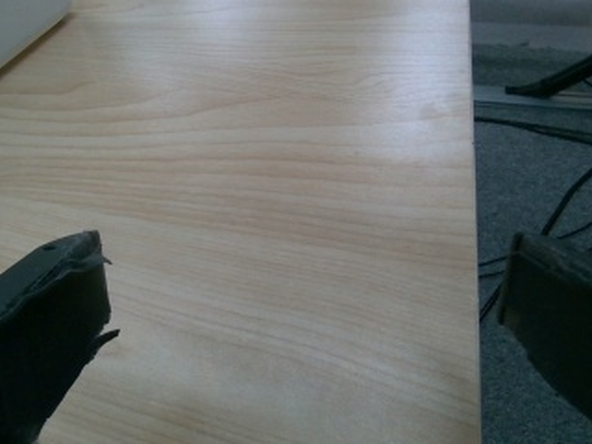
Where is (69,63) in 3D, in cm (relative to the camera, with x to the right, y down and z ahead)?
(-13.6, -9.5, 23.1)

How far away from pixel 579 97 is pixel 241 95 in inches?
57.10

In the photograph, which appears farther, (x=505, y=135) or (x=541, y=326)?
(x=505, y=135)

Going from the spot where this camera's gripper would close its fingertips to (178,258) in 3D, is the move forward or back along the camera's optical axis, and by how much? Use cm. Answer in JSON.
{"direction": "forward", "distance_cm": 2.7}

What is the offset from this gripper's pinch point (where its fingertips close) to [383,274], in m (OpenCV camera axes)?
(0.027, 0.011, 0.020)

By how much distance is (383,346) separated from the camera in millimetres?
117

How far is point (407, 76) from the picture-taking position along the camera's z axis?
7.98 inches

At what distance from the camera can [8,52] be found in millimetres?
226

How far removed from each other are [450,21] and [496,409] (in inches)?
29.40

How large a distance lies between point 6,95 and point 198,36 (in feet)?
0.377

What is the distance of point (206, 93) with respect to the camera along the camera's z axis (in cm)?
20.3

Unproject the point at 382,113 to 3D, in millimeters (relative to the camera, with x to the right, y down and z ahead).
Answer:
(39, -49, 185)

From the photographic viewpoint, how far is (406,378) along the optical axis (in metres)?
0.112

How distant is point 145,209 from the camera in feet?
0.507

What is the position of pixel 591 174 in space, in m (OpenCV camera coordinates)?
(0.760, -0.122, 1.084)

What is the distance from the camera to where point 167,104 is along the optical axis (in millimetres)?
199

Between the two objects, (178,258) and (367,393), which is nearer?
(367,393)

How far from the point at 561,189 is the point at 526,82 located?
1.586 feet

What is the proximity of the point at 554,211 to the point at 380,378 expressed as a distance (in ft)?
3.571

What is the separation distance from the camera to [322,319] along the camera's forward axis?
12.3 cm

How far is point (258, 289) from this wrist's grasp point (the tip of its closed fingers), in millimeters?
27

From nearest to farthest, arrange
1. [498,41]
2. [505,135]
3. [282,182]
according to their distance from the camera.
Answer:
[282,182]
[505,135]
[498,41]

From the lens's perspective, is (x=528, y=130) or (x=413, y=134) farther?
(x=528, y=130)

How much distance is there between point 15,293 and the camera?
0.197ft

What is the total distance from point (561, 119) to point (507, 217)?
17.73 inches

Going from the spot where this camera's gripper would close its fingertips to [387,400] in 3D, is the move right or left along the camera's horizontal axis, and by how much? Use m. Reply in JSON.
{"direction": "right", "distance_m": 0.023}

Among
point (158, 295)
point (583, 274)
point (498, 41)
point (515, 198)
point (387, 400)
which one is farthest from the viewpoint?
point (498, 41)
